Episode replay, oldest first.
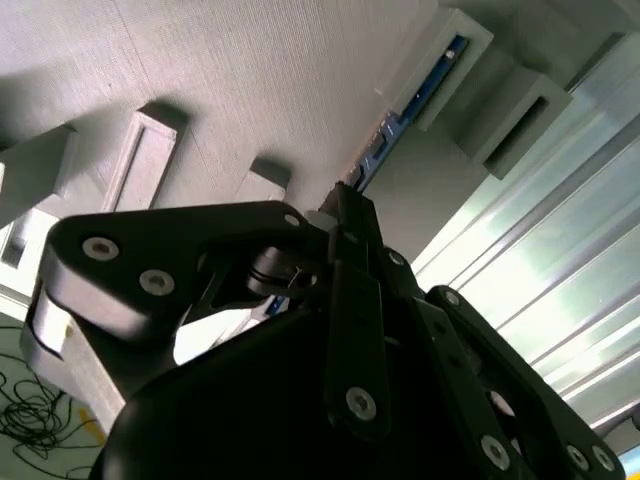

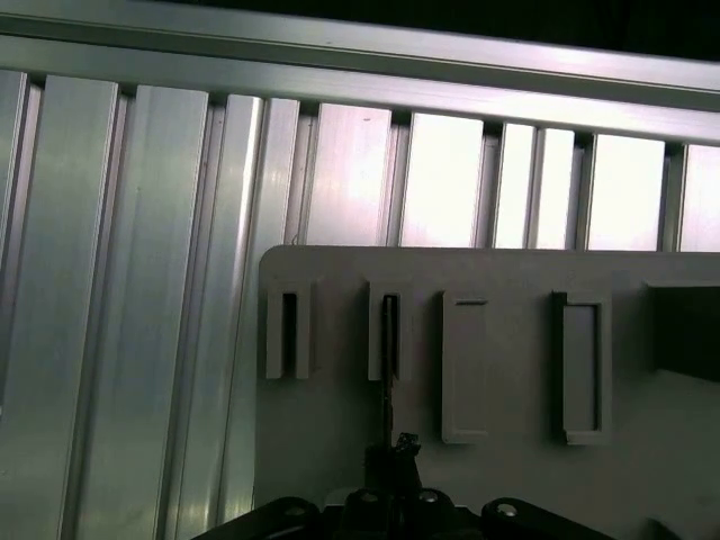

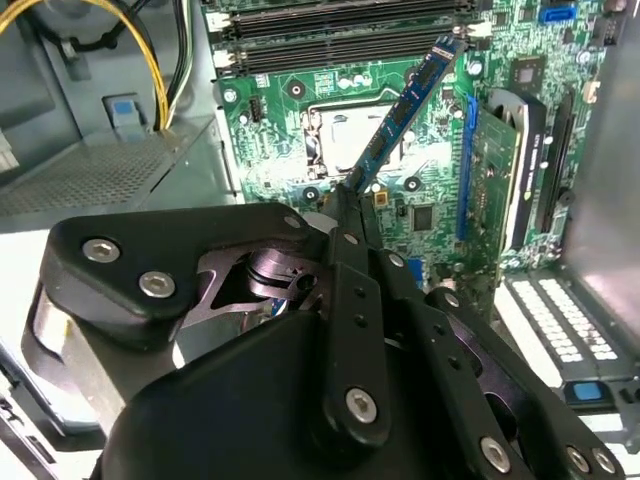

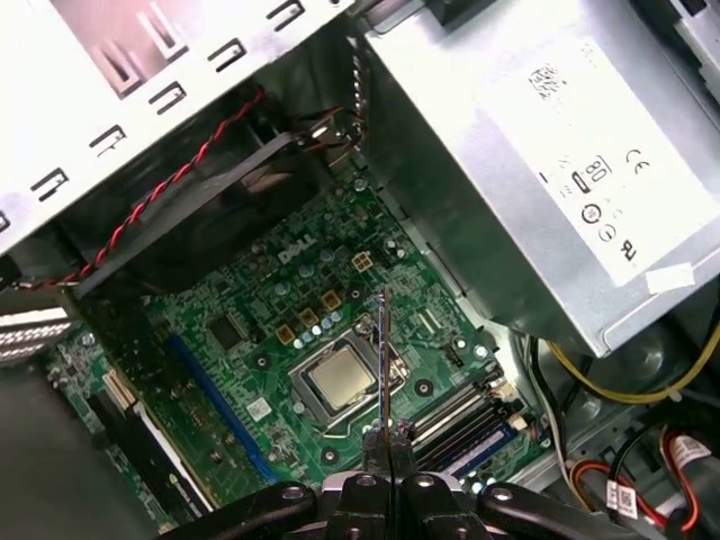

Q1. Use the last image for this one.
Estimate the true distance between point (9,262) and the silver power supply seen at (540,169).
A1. roughly 7.2 inches

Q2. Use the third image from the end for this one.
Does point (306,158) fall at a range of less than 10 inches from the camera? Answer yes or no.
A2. yes

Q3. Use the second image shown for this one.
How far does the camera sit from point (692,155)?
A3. roughly 7.5 inches

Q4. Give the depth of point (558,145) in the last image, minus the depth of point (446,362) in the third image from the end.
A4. -0.9 inches

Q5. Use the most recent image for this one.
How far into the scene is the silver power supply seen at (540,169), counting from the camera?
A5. roughly 5.8 inches

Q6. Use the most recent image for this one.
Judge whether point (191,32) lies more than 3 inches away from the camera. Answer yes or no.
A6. yes

